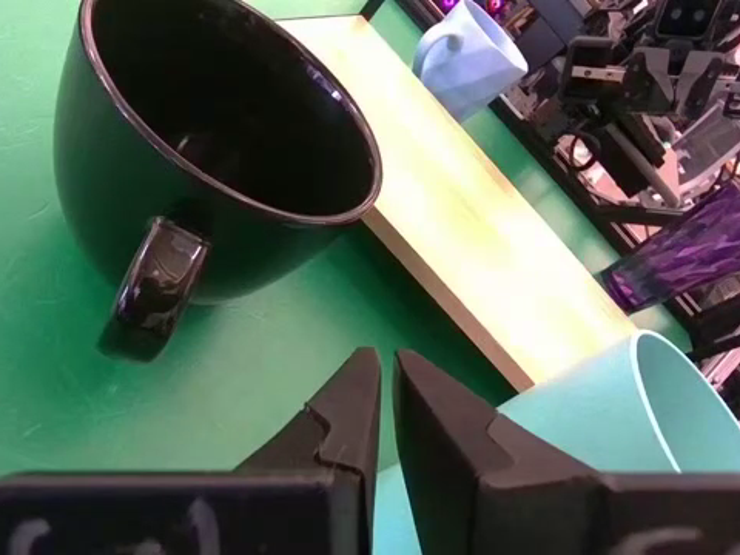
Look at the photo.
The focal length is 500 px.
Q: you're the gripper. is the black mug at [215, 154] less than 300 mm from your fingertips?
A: Yes.
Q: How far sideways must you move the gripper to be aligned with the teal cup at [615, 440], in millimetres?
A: 62 mm to the right.
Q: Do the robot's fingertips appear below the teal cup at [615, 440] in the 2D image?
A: No.
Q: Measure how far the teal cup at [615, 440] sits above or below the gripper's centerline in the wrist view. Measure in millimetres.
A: 28 mm down.
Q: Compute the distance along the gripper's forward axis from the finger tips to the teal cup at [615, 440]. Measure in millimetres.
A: About 12 mm.
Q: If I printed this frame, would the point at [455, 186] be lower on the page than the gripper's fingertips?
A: No.
